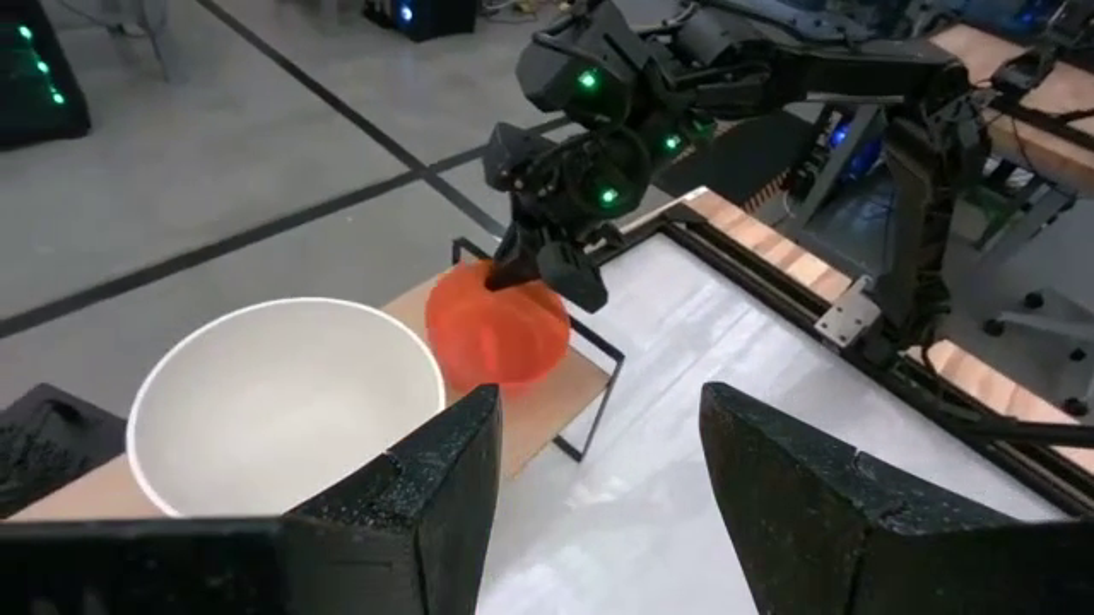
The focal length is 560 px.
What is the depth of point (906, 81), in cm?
42.1
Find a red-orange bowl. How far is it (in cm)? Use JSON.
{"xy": [498, 330], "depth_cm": 45.6}
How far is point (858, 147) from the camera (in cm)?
235.8
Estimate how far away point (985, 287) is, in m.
2.680
